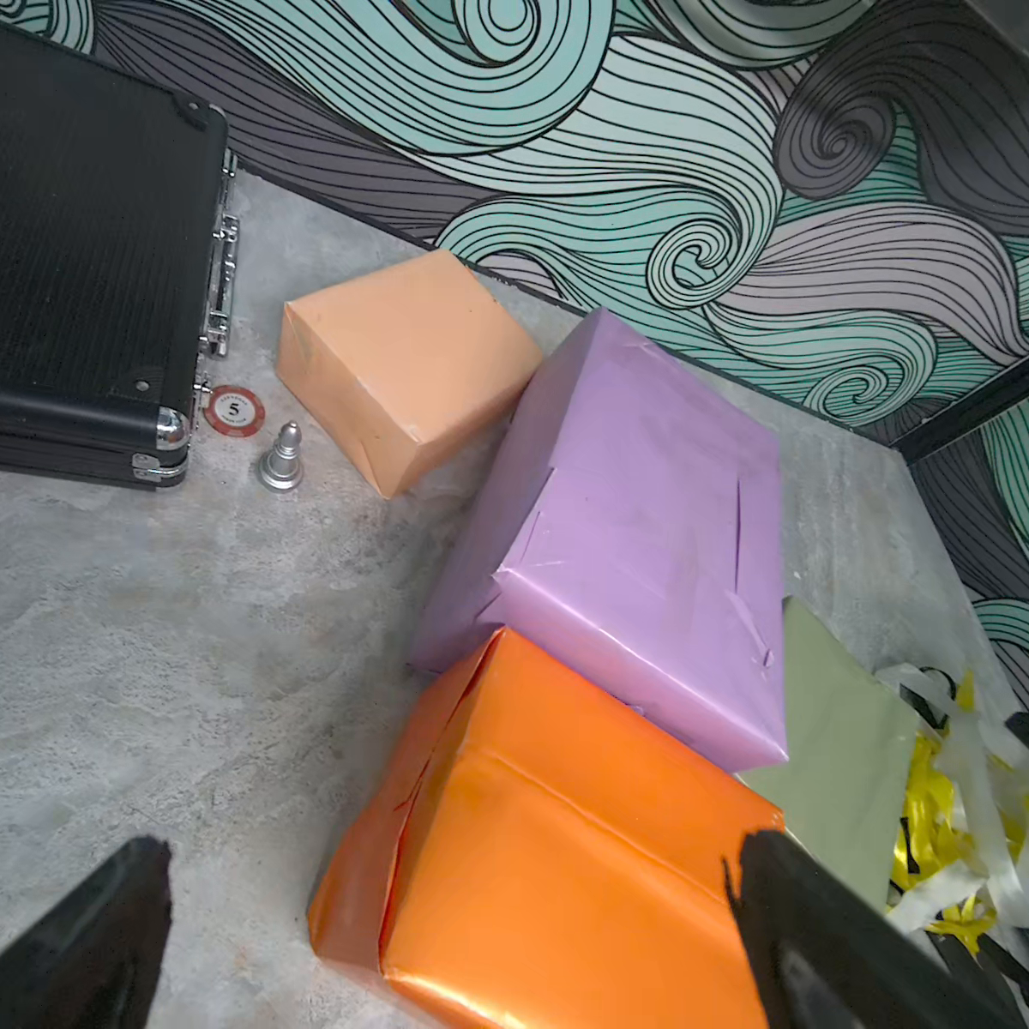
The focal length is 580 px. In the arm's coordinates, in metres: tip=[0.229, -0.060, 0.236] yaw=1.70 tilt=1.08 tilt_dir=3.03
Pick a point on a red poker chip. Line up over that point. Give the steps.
Red poker chip: at (233, 412)
Spot straight below the gripper: (257, 890)
Error right in the image ≈ -0.060 m
Error up in the image ≈ 0.255 m
Image right, in the arm's axes = (cos(yaw), sin(yaw)) = (cos(1.70), sin(1.70)) = (-0.129, 0.992)
Image up, in the arm's axes = (-sin(yaw), cos(yaw)) = (-0.992, -0.129)
Move = error right · image right + error up · image up = -0.060 · (-0.129, 0.992) + 0.255 · (-0.992, -0.129) = (-0.245, -0.092) m
Target = tip + move = (0.229, -0.060) + (-0.245, -0.092) = (-0.016, -0.152) m
Length of the move = √((-0.245)² + (-0.092)²) = 0.262 m
Already lined up (within 0.02 m)? 0.262 ≥ 0.02, so no
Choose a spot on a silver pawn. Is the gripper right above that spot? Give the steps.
Silver pawn: at (279, 466)
Spot straight below the gripper: (257, 890)
Error right in the image ≈ -0.027 m, ignoring height (the point only appears right of the landing spot because of the viewpoint)
Error up in the image ≈ 0.212 m
Image right, in the arm's axes = (cos(yaw), sin(yaw)) = (cos(1.70), sin(1.70)) = (-0.129, 0.992)
Image up, in the arm's axes = (-sin(yaw), cos(yaw)) = (-0.992, -0.129)
Move = error right · image right + error up · image up = -0.027 · (-0.129, 0.992) + 0.212 · (-0.992, -0.129) = (-0.207, -0.054) m
Target = tip + move = (0.229, -0.060) + (-0.207, -0.054) = (0.022, -0.114) m
Length of the move = √((-0.207)² + (-0.054)²) = 0.214 m
Lined up (within 0.02 m)? 0.214 ≥ 0.02, so no
